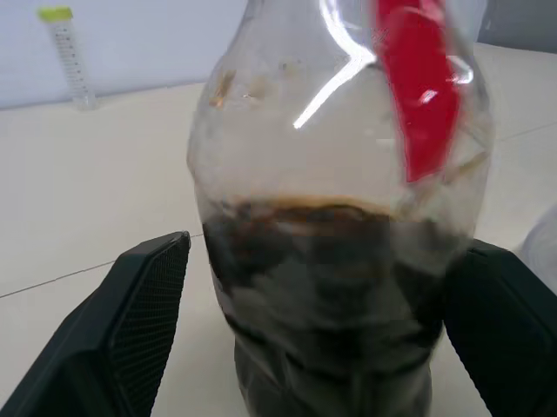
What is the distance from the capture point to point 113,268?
0.238 feet

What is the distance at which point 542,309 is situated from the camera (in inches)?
2.38

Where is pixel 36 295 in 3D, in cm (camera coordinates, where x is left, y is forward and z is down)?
(13.7, 19.1, 4.9)

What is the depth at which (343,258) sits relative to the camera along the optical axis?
0.216 feet

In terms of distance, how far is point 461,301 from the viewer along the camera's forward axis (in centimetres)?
7.8

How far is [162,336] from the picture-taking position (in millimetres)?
76

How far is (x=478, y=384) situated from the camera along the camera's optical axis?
7.5cm

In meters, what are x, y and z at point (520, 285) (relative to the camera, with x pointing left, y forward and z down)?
(-0.046, 0.065, 0.015)

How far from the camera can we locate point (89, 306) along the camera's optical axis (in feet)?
0.207

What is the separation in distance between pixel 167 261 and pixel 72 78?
1.685 ft

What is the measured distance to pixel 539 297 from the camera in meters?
0.063

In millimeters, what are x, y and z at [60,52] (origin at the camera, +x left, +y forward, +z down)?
(300, 463, -214)

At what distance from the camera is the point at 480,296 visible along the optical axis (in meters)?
0.072
